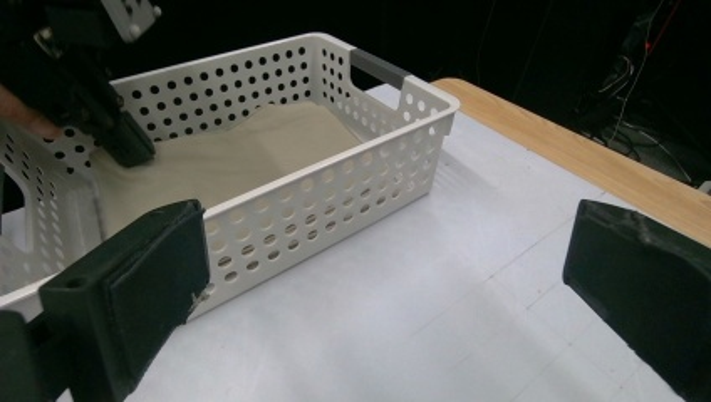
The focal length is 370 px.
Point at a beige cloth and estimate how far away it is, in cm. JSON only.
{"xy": [208, 166], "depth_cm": 33.4}
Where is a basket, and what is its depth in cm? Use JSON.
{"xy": [277, 223], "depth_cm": 22.4}
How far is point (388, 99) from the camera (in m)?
0.439
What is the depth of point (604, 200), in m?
0.307
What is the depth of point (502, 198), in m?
0.310
